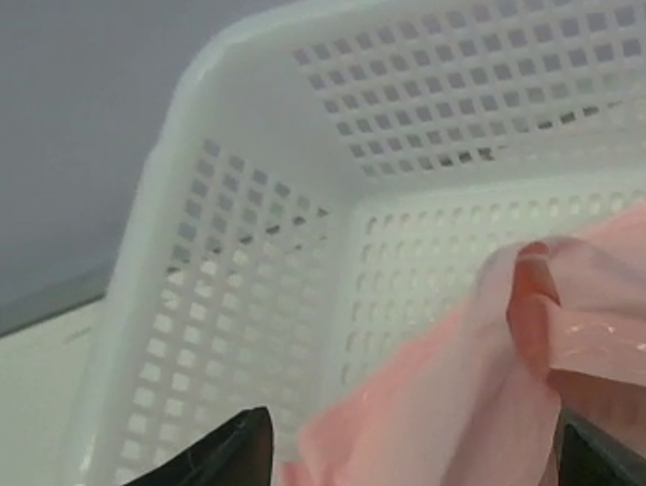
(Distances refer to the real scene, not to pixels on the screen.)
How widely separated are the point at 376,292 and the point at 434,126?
8.3cm

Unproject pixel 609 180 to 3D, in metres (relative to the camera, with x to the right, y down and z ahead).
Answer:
(0.127, -0.028, 0.318)

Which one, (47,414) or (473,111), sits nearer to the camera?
(473,111)

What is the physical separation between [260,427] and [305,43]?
0.217 m

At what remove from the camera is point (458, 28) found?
292 millimetres

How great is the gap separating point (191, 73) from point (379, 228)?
0.113 m

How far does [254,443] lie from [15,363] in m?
0.399

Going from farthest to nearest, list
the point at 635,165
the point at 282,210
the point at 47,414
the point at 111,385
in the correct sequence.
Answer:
1. the point at 47,414
2. the point at 282,210
3. the point at 635,165
4. the point at 111,385

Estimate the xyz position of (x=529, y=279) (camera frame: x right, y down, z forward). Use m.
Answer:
(0.058, 0.010, 0.203)

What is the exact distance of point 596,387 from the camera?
27.3 cm

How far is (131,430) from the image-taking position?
11.15 inches

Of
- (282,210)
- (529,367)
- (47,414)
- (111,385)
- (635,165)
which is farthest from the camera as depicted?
(47,414)

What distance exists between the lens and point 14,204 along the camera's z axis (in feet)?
1.481

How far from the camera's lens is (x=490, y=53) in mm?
298

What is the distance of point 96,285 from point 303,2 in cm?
24.4

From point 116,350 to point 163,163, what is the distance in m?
0.082

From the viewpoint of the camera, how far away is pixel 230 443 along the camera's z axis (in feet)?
0.406

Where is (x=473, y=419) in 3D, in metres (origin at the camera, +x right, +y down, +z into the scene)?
(0.042, 0.049, 0.198)

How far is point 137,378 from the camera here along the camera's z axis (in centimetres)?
28.9

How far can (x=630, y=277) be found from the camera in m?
0.197

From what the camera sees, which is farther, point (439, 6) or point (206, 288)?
point (206, 288)

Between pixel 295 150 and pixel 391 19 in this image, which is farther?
pixel 295 150

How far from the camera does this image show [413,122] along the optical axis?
341mm
